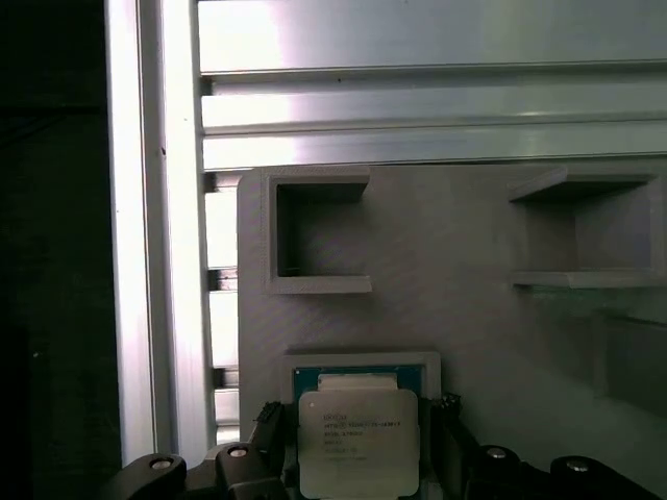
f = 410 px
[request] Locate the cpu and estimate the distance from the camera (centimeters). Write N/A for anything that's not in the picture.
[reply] (360,435), 14.5 centimetres
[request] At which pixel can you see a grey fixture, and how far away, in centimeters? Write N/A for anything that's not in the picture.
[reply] (470,270), 16.5 centimetres
